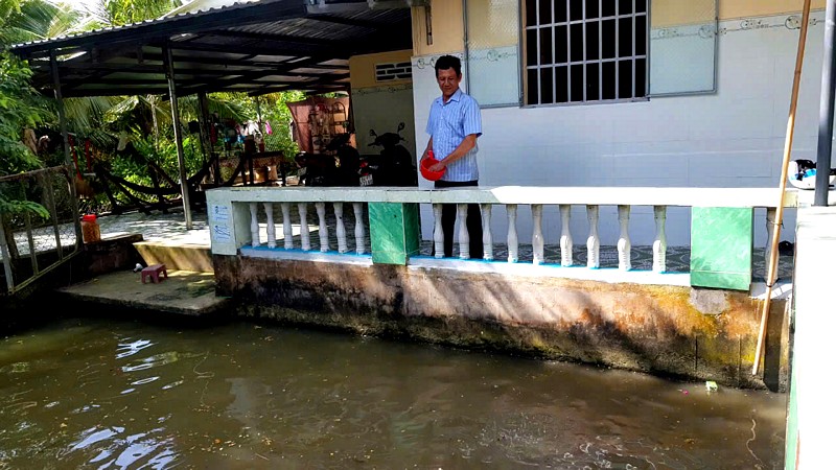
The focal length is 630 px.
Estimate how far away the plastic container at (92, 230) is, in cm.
807.8
